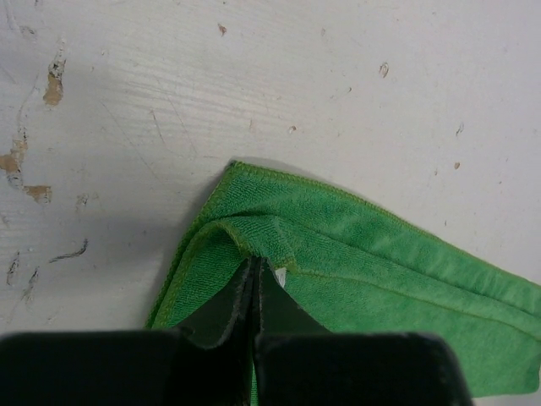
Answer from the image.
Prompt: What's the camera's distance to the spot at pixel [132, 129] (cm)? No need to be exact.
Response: 14

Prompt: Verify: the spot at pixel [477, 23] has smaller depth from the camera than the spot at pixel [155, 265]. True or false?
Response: false

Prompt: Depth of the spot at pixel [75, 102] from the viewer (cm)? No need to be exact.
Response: 12

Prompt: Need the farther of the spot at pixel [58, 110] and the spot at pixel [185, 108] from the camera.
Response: spot at pixel [185, 108]

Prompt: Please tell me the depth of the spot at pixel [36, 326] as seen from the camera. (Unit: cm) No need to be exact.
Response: 14

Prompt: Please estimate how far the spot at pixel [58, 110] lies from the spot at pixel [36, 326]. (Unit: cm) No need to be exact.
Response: 9

